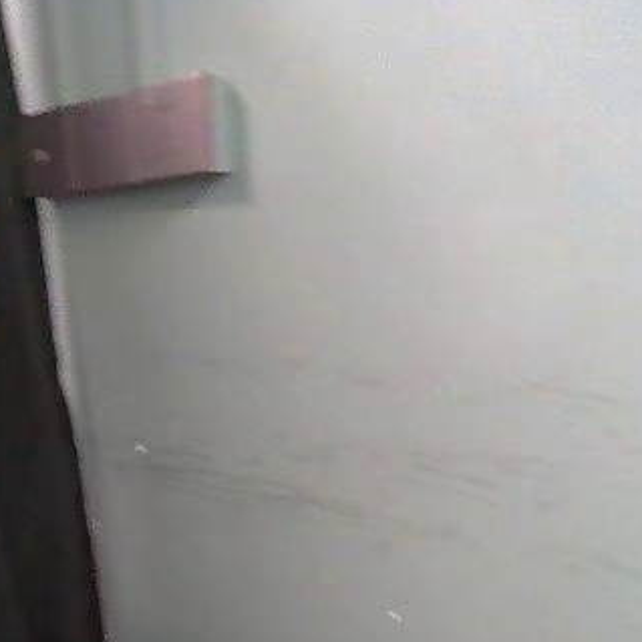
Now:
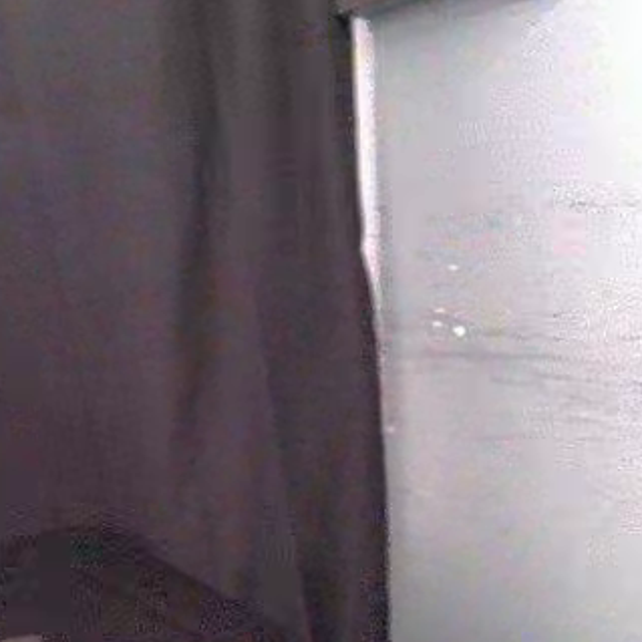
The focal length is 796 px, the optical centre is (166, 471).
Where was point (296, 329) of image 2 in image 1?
[11, 446]
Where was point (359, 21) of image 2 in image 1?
[45, 200]
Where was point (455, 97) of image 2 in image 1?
[122, 269]
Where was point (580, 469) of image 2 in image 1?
[233, 556]
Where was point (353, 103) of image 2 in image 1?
[45, 264]
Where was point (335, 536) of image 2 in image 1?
[57, 617]
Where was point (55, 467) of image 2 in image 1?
out of view
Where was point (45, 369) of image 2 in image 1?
out of view
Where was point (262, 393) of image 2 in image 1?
out of view
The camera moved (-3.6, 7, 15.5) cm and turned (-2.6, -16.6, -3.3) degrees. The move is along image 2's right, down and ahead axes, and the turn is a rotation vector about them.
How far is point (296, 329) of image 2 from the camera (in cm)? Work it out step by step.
In image 1: (11, 446)
Lens distortion: small
Corrected for the turn = (11, 446) rotated by (2.6, 16.6, 3.3) degrees = (246, 408)
Parallax in y = 408 - 329 = 79 px
Pixels from centre = 408 - 471 = -63 px
Depth = (focal length * move down - pixels from centre * move ahead) / parallax = (796 * 7 - (-63) * 15.5) / 79 = (5572 - (-976.5)) / 79 = 6548.5 / 79 = 82.9 cm
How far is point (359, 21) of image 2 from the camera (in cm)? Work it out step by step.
In image 1: (45, 200)
Lens distortion: too large to triangulate
Depth ~ 73.3 cm
